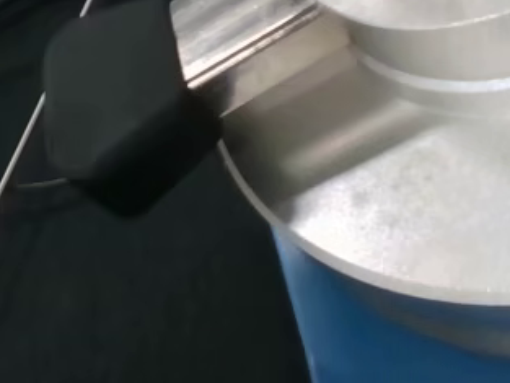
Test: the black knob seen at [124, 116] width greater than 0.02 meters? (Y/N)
Y
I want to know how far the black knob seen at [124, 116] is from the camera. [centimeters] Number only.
18.8
